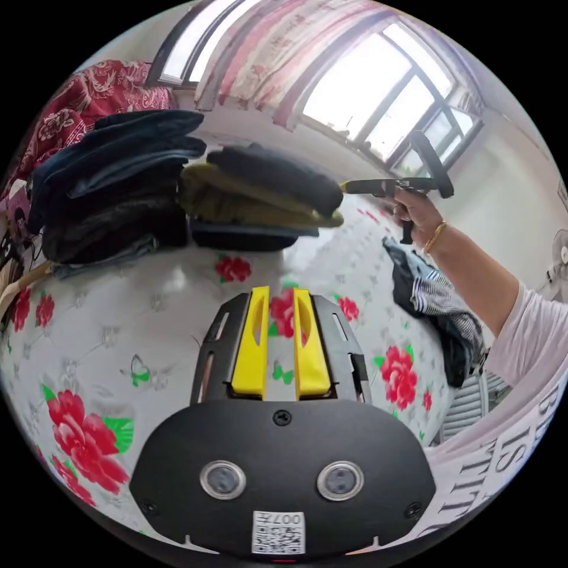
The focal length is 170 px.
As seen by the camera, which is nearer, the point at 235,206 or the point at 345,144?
the point at 235,206

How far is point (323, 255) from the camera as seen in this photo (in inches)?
22.31

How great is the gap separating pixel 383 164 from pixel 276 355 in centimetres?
239.3

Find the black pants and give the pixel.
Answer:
(278, 171)

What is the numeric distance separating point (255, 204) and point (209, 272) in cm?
17.8

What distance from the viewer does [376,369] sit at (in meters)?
0.388

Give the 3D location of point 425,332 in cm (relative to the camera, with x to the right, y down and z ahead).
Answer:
(68.7, 21.9, 62.6)

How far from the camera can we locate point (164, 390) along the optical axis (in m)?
0.190

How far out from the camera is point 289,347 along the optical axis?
13.00 inches

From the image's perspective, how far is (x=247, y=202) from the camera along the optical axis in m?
0.272

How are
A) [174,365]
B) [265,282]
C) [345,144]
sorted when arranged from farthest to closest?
[345,144] → [265,282] → [174,365]

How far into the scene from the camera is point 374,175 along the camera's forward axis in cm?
154.8

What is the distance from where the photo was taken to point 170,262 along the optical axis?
1.021 feet

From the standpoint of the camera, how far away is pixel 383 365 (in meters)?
0.407

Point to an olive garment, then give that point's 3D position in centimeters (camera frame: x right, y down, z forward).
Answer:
[248, 204], at (-6.7, -15.0, 27.3)

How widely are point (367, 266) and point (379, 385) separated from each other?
48.6cm

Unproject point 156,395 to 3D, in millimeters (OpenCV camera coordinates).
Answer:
(-203, 168, 178)

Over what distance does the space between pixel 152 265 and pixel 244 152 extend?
0.286 m

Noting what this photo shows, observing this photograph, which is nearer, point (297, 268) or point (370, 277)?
point (297, 268)
